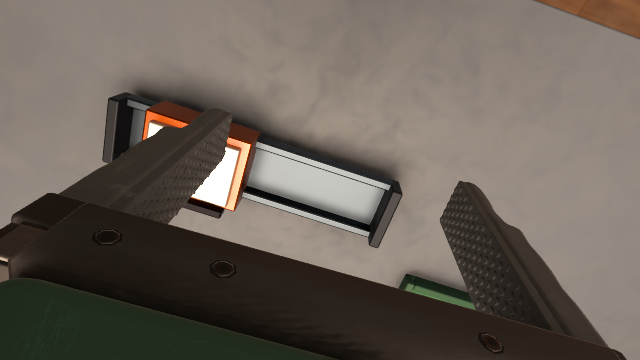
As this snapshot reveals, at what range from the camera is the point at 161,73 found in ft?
1.129

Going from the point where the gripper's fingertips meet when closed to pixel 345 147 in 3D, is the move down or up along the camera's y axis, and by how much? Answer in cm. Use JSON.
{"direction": "up", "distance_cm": 2.5}

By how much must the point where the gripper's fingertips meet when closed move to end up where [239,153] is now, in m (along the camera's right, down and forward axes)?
(-0.075, -0.016, 0.125)

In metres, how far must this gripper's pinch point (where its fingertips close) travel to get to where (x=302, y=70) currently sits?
0.176

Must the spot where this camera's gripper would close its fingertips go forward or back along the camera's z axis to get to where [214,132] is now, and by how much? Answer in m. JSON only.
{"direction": "back", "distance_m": 0.029}

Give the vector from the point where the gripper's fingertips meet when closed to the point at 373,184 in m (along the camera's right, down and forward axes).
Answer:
(0.038, 0.009, 0.159)

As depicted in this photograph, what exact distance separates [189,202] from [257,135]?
8.3 centimetres

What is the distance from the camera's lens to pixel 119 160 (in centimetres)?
11.2

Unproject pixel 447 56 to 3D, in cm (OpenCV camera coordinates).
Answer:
(10.7, -10.4, 32.2)

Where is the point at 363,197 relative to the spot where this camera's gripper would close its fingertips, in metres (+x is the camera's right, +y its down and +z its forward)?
(0.032, 0.022, 0.180)

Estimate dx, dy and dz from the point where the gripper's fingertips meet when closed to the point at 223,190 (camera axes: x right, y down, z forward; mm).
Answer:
(-91, 14, 138)

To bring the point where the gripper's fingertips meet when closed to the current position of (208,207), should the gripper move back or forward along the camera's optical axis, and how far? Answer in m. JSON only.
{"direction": "forward", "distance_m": 0.150}

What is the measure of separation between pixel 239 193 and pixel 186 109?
8.7 centimetres

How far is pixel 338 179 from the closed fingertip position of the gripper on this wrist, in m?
0.175

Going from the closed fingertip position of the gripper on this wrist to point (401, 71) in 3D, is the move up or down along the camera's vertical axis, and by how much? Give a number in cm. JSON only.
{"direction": "up", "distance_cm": 8.8}

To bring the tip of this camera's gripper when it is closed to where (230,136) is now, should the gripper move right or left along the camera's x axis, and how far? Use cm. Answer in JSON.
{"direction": "left", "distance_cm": 8.3}

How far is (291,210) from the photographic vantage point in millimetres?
360

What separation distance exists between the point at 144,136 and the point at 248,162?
3.45 inches

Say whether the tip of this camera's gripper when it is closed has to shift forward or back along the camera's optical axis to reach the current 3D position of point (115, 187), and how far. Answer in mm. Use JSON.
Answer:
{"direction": "back", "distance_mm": 87}

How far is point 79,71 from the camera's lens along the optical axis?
34.8 centimetres
